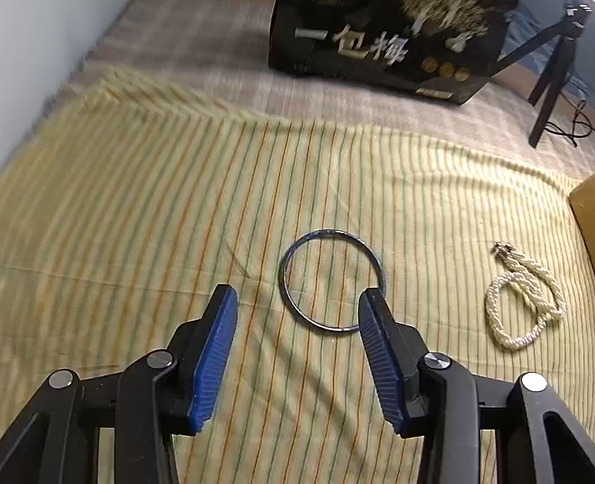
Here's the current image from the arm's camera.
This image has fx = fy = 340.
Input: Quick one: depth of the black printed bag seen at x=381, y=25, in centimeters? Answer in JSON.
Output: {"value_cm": 25.7}
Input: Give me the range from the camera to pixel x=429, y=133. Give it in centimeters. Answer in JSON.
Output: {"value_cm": 30.2}
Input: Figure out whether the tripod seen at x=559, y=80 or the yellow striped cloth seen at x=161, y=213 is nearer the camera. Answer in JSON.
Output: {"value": "yellow striped cloth"}
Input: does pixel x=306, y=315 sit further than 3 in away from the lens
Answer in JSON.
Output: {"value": true}
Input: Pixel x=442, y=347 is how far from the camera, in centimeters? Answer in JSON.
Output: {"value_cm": 21.4}
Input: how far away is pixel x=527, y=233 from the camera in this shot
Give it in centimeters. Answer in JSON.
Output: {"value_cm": 27.4}
